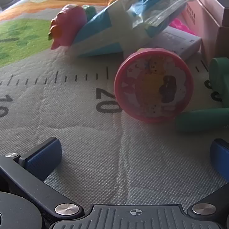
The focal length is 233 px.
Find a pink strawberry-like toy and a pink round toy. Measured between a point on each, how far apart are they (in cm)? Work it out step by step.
Pink strawberry-like toy: at (66, 26), depth ≈ 22.8 cm
Pink round toy: at (154, 88), depth ≈ 15.9 cm
Difference across the image ≈ 10.6 cm
Depth difference = 22.8 − 15.9 = 6.9 cm
Straight-line distance = √(difference across the image² + depth difference²) = √(10.6² + 6.9²) = 12.6 cm
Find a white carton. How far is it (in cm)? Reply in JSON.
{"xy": [177, 42], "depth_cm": 22.9}
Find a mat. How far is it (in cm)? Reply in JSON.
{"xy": [26, 103], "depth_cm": 18.5}
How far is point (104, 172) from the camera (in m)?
0.14
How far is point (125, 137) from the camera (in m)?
0.16
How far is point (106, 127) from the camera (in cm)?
17.0
